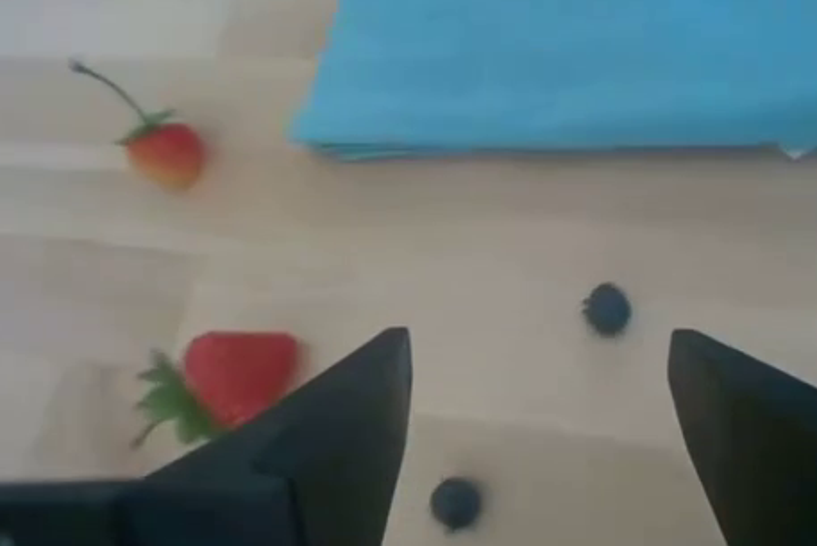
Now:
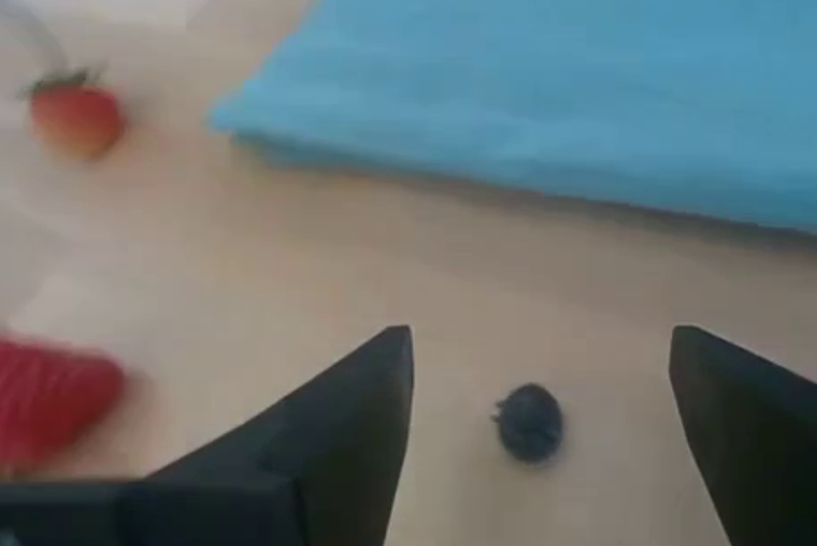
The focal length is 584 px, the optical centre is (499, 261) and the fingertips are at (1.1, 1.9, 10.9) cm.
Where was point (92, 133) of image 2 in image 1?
[186, 164]
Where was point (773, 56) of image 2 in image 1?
[717, 7]
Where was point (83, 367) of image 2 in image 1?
[275, 342]
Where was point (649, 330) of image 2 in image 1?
[677, 232]
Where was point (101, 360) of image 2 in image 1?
[281, 336]
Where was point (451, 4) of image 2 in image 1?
out of view
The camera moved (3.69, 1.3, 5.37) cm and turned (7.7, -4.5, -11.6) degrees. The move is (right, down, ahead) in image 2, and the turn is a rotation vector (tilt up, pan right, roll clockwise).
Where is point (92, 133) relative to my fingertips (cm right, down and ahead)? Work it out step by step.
In image 1: (186, 164)
Lens distortion: small
With the camera's turn undone = (186, 164) rotated by (-7.7, 4.5, 11.6) degrees = (264, 192)
Shift in x = 264 − 92 = 172 px
Pixels from centre = 264 − 499 = -235 px
Depth = (focal length × move right − pixels from centre × move ahead) ÷ shift = (584 × 3.69 − (-235) × 5.37) ÷ 172 = (2154.96 − (-1261.95)) ÷ 172 = 3416.91 ÷ 172 = 19.9 cm
Right of the camera ≈ -14.1 cm
Down from the camera ≈ -4.4 cm
From the fingertips = (right, down, depth) − fingertips = (-14.1, -4.4, 19.9) − (1.1, 1.9, 10.9) = (-15.2, -6.3, 9.0) cm
Between the fingers? no
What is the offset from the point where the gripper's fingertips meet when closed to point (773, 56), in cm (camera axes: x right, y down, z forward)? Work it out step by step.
In image 1: (717, 7)
Lens distortion: small
With the camera's turn undone = (717, 7) rotated by (-7.7, 4.5, 11.6) degrees = (799, 140)
Shift in y = 140 − 56 = 84 px
Pixels from centre = 140 − 261 = -121 px
Depth = (focal length × move down − pixels from centre × move ahead) ÷ shift = (584 × 1.3 − (-121) × 5.37) ÷ 84 = (759.2 − (-649.77)) ÷ 84 = 1408.97 ÷ 84 = 16.8 cm
Right of the camera ≈ 8.0 cm
Down from the camera ≈ -6.0 cm
From the fingertips = (right, down, depth) − fingertips = (8.0, -6.0, 16.8) − (1.1, 1.9, 10.9) = (6.9, -7.9, 5.9) cm
Between the fingers? no
